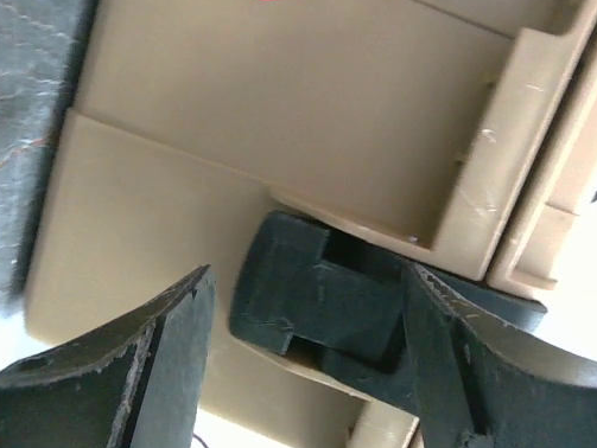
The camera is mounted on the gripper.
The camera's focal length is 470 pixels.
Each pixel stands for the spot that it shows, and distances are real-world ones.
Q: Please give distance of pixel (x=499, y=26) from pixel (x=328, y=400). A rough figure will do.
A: Roughly 6 in.
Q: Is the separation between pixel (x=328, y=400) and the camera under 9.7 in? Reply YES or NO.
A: YES.
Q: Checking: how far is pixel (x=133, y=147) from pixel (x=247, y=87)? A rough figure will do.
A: Roughly 2 in.
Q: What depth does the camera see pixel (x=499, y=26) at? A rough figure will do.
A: Roughly 6 in.
